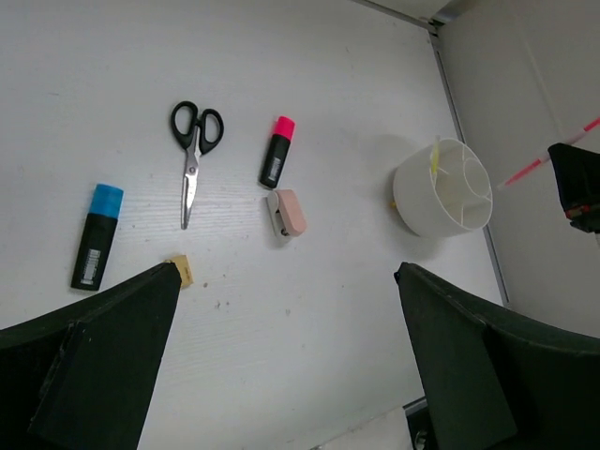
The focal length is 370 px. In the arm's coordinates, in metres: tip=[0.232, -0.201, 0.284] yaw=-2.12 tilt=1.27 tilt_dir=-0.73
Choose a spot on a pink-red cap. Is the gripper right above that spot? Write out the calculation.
Pink-red cap: at (284, 128)
Spot straight below the gripper: (157, 322)
Error right in the image ≈ 0.130 m
Error up in the image ≈ 0.260 m
Image right, in the arm's axes = (cos(yaw), sin(yaw)) = (cos(-2.12), sin(-2.12)) = (-0.522, -0.853)
Image up, in the arm's axes = (-sin(yaw), cos(yaw)) = (0.853, -0.522)
Move = error right · image right + error up · image up = 0.130 · (-0.522, -0.853) + 0.260 · (0.853, -0.522) = (0.154, -0.247) m
Goal = tip + move = (0.232, -0.201) + (0.154, -0.247) = (0.386, -0.448) m
Length of the move = √(0.154² + (-0.247)²) = 0.291 m
Lined up (within 0.02 m)? 0.291 ≥ 0.02, so no
